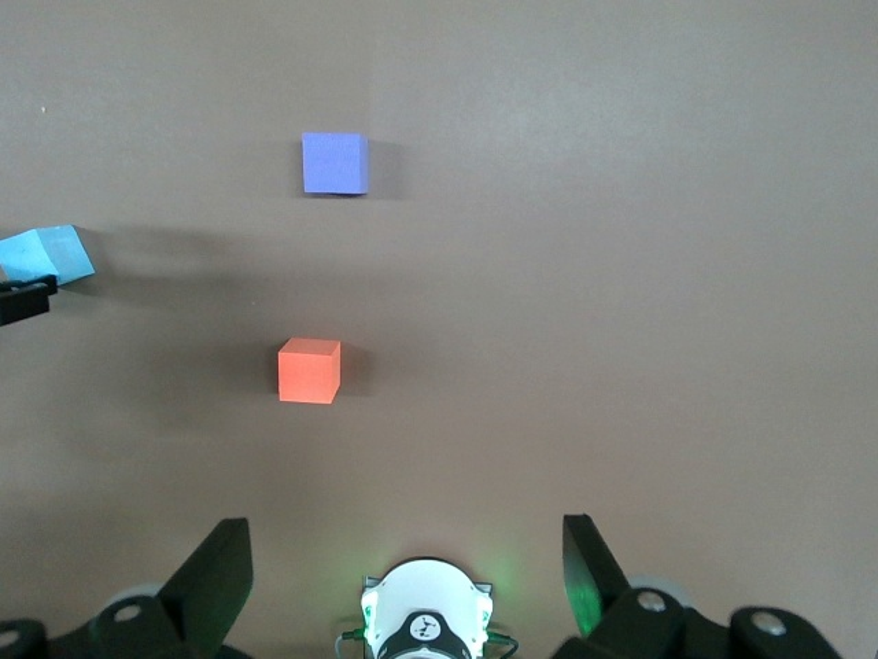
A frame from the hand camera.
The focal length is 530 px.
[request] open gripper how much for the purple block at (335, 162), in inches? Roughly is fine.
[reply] 3 inches.
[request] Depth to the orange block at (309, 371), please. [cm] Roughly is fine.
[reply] 61 centimetres.
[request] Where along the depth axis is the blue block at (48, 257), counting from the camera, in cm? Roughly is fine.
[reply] 58 centimetres.
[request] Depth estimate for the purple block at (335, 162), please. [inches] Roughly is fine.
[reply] 22 inches.
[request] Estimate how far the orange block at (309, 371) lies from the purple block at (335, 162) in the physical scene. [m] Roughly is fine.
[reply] 0.23 metres.
